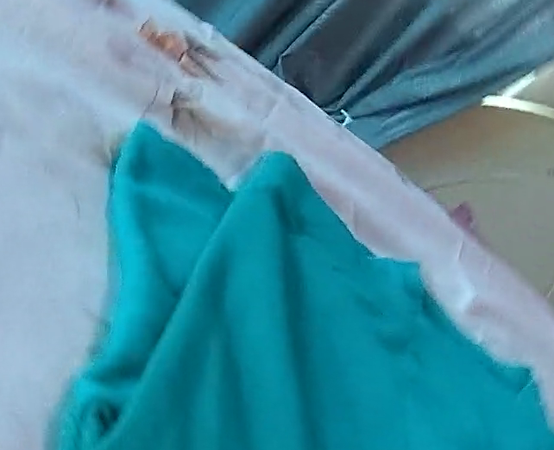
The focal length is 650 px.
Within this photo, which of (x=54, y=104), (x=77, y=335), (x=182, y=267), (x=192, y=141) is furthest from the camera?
(x=192, y=141)

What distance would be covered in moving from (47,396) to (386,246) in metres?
0.332

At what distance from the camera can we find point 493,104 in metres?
1.756

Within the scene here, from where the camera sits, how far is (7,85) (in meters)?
0.264

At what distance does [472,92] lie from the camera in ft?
5.473

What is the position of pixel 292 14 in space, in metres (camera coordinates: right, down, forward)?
(0.055, -0.531, 1.558)

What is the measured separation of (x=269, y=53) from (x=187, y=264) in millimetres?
1419

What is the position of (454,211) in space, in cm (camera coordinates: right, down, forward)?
(54.2, -5.8, 192.8)

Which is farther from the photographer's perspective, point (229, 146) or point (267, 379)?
point (229, 146)

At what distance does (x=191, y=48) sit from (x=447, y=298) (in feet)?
0.891

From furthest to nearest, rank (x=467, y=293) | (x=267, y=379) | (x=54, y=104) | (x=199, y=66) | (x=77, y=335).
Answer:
(x=467, y=293) > (x=199, y=66) > (x=54, y=104) > (x=267, y=379) > (x=77, y=335)

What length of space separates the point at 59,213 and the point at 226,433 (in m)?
0.101

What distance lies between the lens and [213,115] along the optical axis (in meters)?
0.374

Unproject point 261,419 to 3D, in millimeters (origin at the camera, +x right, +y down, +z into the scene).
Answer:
(-4, 64, 207)

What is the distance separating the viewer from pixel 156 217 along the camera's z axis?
0.863ft

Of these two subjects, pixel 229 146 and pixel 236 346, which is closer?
pixel 236 346

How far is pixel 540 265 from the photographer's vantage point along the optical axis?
204.9 cm

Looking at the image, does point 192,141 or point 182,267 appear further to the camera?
point 192,141

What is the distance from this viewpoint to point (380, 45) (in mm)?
1649

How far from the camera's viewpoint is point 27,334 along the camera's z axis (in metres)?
0.175

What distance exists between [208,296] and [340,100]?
155.4 centimetres

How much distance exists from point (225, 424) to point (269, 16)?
4.875ft

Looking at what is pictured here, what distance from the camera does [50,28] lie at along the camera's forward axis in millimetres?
314
